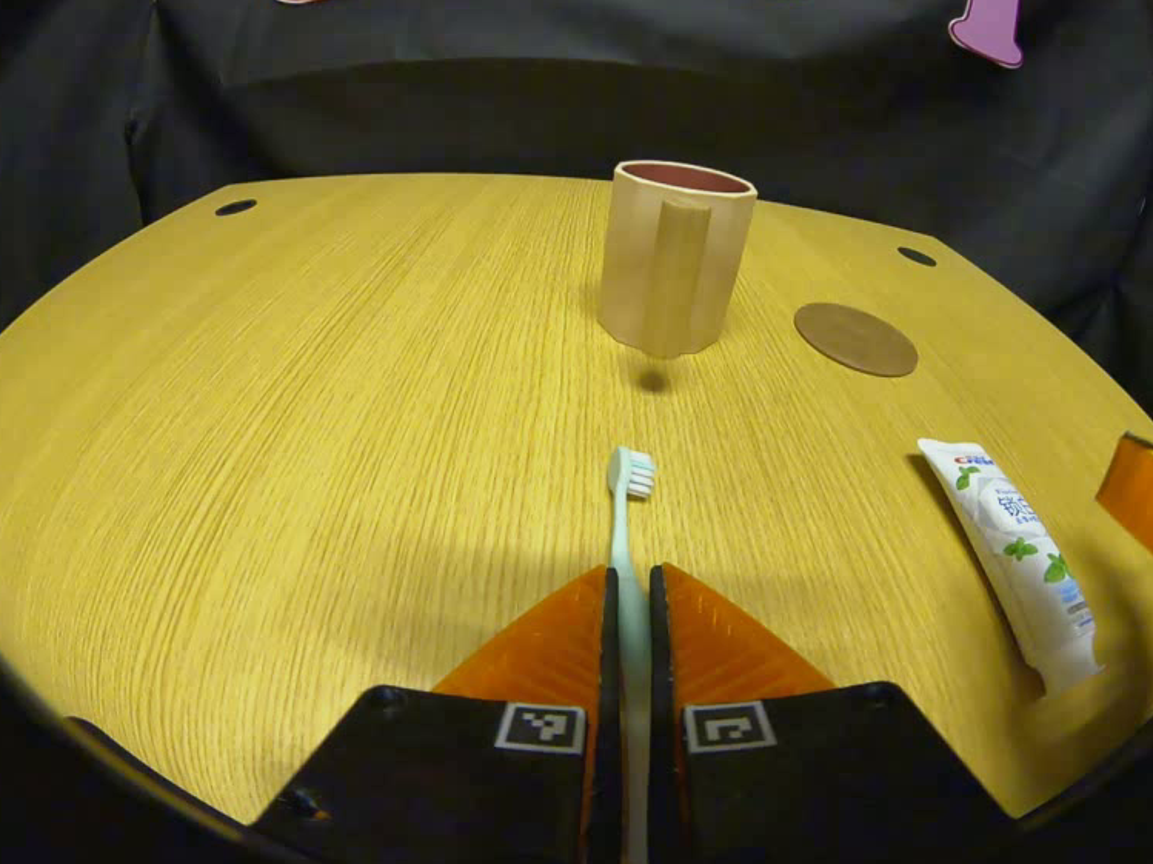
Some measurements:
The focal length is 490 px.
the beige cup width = 7cm.
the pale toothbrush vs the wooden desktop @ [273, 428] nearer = The pale toothbrush.
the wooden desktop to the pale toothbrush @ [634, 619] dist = 17cm.
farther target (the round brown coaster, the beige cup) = The round brown coaster.
